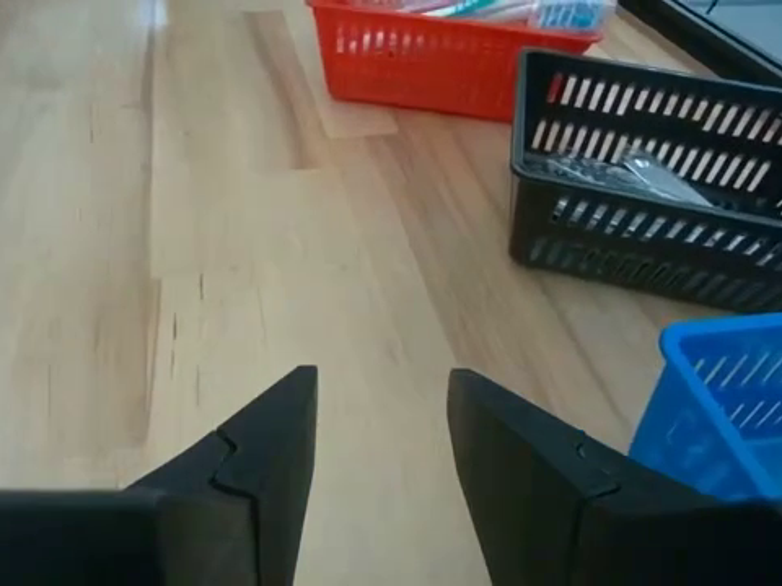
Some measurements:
<question>Where does the blue bin at pixel (760, 404) sit laterally compared with the fingertips in centimeters?</question>
<answer>right: 12.1</answer>
<question>Robot, how far forward along the approach axis is the blue bin at pixel (760, 404) from your fingertips in centimeters?</question>
<answer>4.8</answer>
<question>How much more must the gripper move forward for its fingers to be level with the black bin at pixel (763, 253) in centimeters?</question>
<answer>8.5</answer>
<question>From the wrist camera's point of view, how high or low is the blue bin at pixel (760, 404) relative to the gripper's aim in centimeters?</question>
<answer>down: 3.4</answer>
<question>I'm trying to aim at the black bin at pixel (763, 253) — tell me the sideways and up/down shift. Report lengths in centimeters.</question>
<answer>right: 13.8 / up: 0.5</answer>
